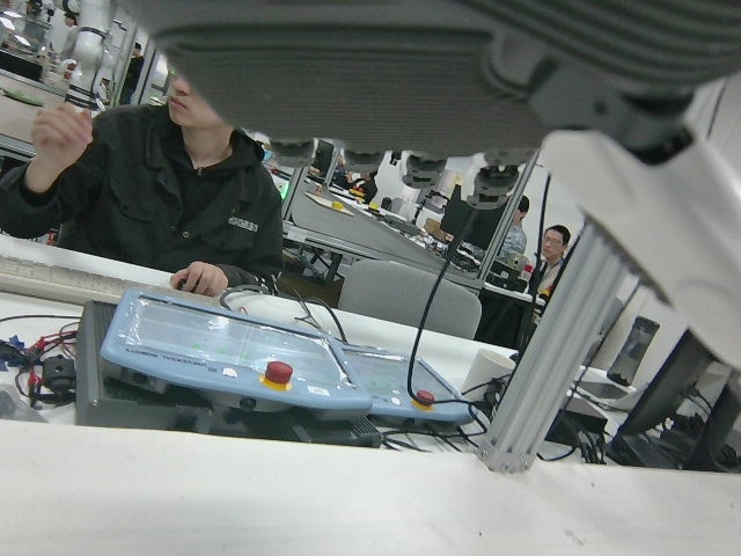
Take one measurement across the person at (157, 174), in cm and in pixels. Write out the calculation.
Actual span: about 57.7 cm
Endpoints: (31, 134), (280, 213)
Span in the image = sqrt((280 - 31)^2 + (213 - 134)^2) = 261 px
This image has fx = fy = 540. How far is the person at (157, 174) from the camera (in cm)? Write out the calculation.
Depth = focal length * actual span / span in the image = 540 * 57.7 / 261 = 119.4 cm
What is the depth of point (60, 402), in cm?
56.3
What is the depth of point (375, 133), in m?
0.103
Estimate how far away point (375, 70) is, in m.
0.086
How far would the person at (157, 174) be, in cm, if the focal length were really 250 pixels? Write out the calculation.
Depth = focal length * actual span / span in the image = 250 * 57.7 / 261 = 55.3 cm
